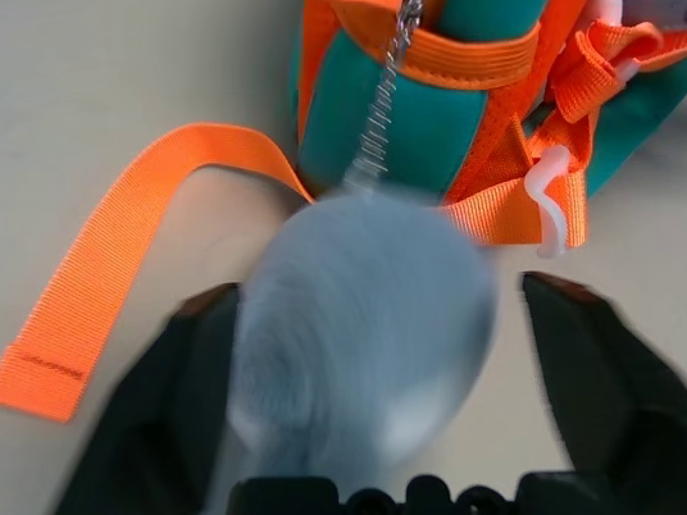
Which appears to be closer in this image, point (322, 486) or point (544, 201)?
point (322, 486)

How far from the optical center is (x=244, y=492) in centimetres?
6.8

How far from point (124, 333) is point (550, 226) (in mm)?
147

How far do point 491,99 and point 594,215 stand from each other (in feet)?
0.482

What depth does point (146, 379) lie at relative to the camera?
3.44 inches

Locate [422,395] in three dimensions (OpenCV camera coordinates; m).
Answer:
(0.022, 0.038, 0.138)

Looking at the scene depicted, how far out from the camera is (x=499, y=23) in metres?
0.127

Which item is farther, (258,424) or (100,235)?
(100,235)

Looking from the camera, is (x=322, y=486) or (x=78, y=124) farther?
(x=78, y=124)

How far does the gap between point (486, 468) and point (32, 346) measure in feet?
0.524

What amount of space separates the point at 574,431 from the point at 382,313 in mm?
55

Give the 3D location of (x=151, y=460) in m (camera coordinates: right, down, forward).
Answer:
(-0.031, 0.033, 0.082)

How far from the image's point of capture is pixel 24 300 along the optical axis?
172mm

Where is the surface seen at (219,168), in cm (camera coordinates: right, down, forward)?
(-5.3, -3.8, 22.0)

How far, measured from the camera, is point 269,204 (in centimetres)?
21.6

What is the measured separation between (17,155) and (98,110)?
38 mm

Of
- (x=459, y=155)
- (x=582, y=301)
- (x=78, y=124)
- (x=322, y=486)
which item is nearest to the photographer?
(x=322, y=486)

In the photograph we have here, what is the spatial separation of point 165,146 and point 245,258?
0.054m

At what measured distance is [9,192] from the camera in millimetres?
192

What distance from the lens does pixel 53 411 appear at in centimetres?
15.5

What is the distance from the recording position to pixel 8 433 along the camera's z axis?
0.493 ft

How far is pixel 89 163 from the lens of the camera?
0.206 meters

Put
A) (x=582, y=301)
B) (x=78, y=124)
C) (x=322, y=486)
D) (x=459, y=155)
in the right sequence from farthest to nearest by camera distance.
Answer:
(x=78, y=124)
(x=459, y=155)
(x=582, y=301)
(x=322, y=486)
